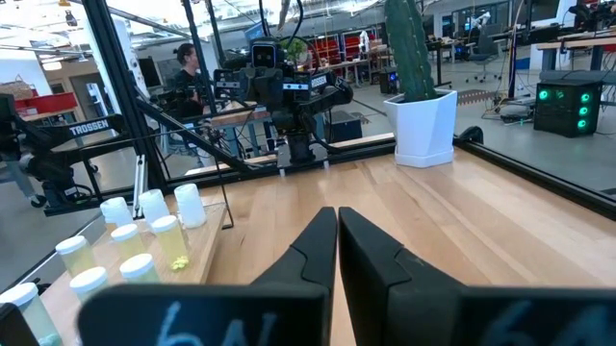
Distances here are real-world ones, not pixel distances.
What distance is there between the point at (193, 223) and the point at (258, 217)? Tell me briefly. Approximately 12.4 centimetres.
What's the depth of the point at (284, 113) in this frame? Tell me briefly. Roughly 70.5 centimetres.
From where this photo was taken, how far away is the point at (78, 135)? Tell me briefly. Somewhere near 78.2 centimetres.
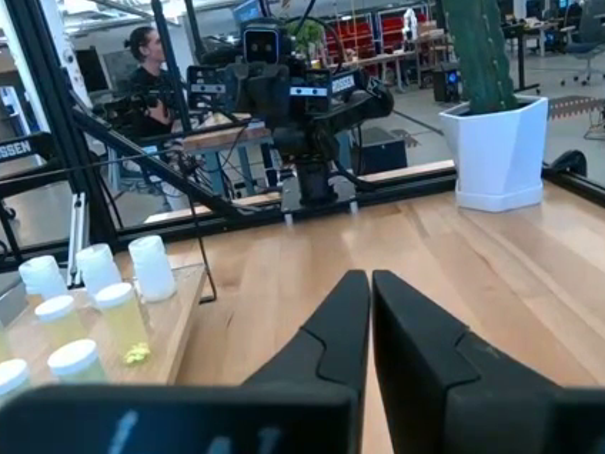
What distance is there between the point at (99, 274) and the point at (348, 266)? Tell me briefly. Approximately 27.7 centimetres.
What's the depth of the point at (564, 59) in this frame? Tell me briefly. Roughly 394.7 centimetres.
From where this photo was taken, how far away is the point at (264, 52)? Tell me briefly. Somewhere near 58.9 centimetres.
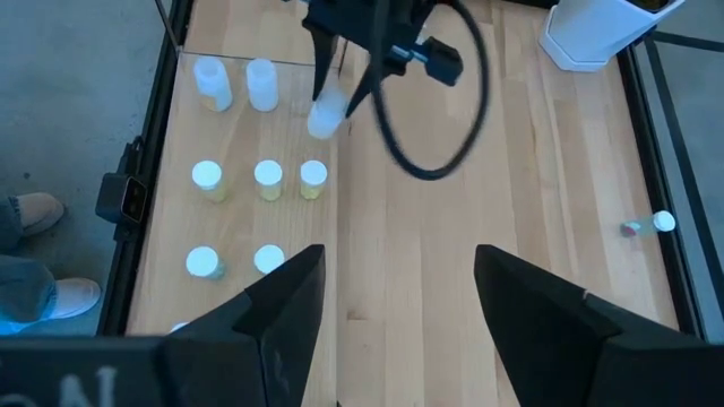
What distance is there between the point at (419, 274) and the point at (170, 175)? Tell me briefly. Approximately 31.6 centimetres.
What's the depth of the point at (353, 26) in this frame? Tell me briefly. Roughly 26.3 centimetres.
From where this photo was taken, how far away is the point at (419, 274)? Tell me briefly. Somewhere near 46.8 centimetres.
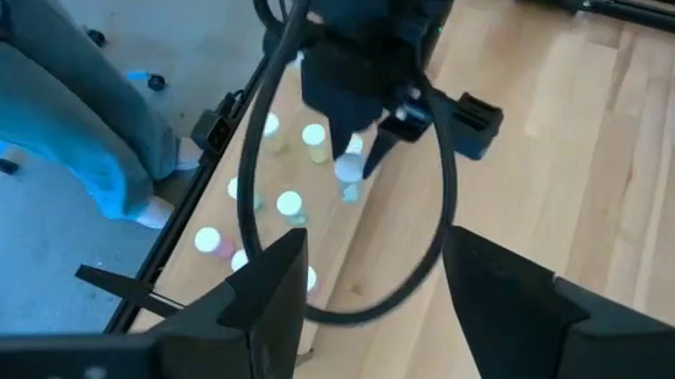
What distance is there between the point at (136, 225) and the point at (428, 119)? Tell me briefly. Approximately 147.6 centimetres.
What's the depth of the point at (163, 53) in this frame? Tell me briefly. Roughly 173.9 centimetres.
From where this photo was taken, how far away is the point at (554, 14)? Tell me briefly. Somewhere near 61.7 centimetres.
